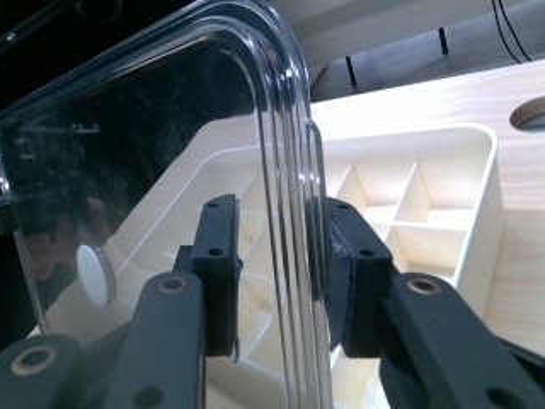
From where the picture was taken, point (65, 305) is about 26.4cm away.
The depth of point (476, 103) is 38.4cm.
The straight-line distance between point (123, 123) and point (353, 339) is 15.3cm.
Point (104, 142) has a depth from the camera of 19.6cm.
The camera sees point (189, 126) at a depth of 15.4cm.
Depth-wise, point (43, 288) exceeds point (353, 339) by 19.5cm.
